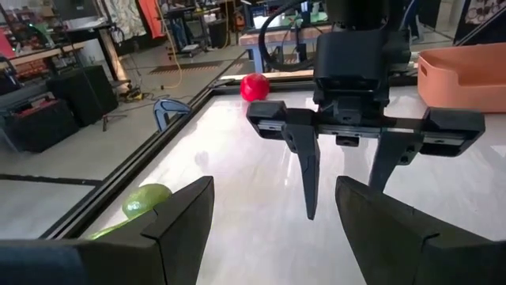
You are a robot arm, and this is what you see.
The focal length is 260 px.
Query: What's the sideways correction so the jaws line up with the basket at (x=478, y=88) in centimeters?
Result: Measured left/right from the fingertips, the basket sits 32.6 cm to the right.
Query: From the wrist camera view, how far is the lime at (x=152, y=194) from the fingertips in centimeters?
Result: The separation between the fingertips and the lime at (x=152, y=194) measures 22.5 cm.
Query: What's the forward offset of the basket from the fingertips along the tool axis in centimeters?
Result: Ignoring sideways offset, the basket is ahead of the fingertips along the gripper's axis by 29.2 cm.
